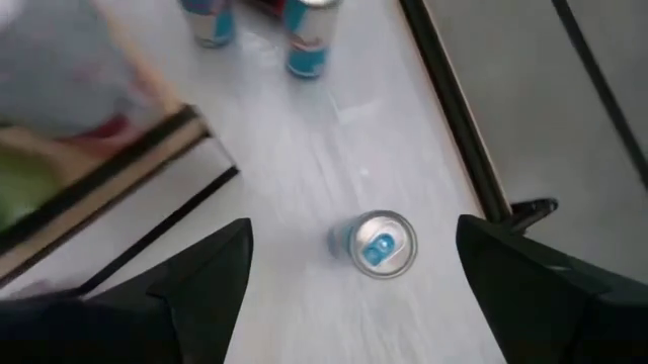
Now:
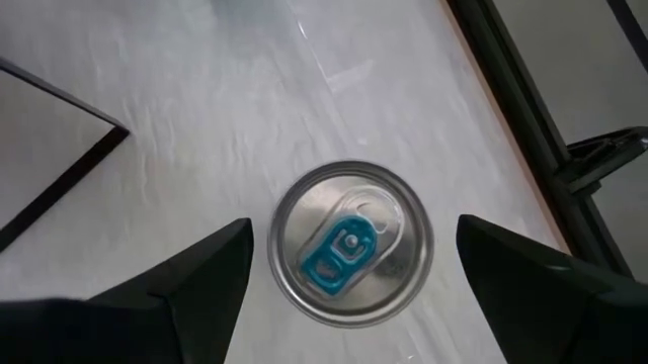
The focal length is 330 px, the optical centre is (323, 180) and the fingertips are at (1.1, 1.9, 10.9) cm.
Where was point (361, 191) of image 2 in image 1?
[388, 223]
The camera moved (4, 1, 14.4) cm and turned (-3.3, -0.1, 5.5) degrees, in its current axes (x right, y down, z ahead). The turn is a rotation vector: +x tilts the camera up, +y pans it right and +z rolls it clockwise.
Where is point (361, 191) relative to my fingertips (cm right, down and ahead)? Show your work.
In image 1: (388, 223)
Lens distortion: small
With the camera's turn undone = (388, 223) rotated by (3.3, 0.1, -5.5) degrees = (391, 197)
Parallax in x = 391 - 361 = 30 px
Pixels from centre = 391 - 323 = 68 px
Depth = (focal length · move right - pixels from centre · move ahead) / parallax = (330 · 4 - 68 · 14.4) / 30 = (1320 - 979.2) / 30 = 340.8 / 30 = 11.4 cm
Right of the camera = (x - centre x) · depth / focal length = (361 - 323) · 11.4 / 330 = 1.3 cm
Down from the camera = (y - centre y) · depth / focal length = (191 - 180) · 11.4 / 330 = 0.4 cm
Offset = (right, down, depth) - fingertips = (1.3, 0.4, 11.4) - (1.1, 1.9, 10.9) = (0.2, -1.5, 0.5) cm
Is that point where the fingertips would close? maybe
